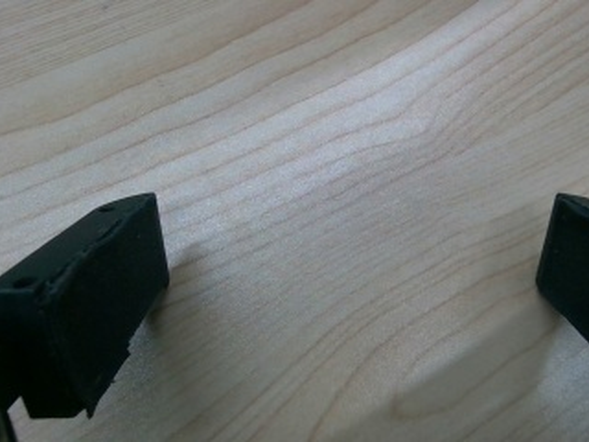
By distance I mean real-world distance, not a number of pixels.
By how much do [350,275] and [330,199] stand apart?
0.82 inches

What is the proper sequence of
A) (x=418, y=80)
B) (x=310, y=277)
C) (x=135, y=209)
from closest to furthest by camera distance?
(x=135, y=209)
(x=310, y=277)
(x=418, y=80)

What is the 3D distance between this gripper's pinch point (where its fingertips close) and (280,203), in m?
0.023

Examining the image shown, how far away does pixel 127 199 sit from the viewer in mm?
84

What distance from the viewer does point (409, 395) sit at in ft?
0.285

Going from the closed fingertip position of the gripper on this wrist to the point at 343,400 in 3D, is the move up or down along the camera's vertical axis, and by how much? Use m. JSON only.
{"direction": "down", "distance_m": 0.038}

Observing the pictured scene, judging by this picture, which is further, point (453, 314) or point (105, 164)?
point (105, 164)

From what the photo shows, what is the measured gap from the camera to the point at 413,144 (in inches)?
4.34

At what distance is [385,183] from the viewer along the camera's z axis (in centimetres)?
10.6

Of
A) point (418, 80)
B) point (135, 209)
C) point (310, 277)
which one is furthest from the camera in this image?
point (418, 80)

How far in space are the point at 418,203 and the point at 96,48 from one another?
11.0cm

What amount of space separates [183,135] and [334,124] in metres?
0.043

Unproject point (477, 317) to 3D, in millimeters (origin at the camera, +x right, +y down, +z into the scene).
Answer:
(44, 23, 92)

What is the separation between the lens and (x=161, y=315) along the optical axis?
0.317 ft

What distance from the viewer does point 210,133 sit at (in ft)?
0.377

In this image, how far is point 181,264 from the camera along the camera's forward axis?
10.1 cm

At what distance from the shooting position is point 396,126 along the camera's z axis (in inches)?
4.44

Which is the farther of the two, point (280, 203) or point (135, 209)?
point (280, 203)

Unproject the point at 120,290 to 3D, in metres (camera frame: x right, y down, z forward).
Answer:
(-0.030, 0.012, 0.072)

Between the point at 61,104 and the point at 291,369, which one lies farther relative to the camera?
the point at 61,104

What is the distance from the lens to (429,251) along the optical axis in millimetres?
98

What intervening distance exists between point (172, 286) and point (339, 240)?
4.3 centimetres

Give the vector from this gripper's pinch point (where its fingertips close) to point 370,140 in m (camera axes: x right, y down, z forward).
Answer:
(0.003, -0.025, 0.001)

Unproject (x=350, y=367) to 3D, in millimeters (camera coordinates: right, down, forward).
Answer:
(13, 33, 90)

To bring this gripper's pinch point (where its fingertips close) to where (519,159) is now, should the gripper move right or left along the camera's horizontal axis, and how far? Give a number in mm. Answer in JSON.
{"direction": "right", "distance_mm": 45}

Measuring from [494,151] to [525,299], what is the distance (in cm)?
4.1
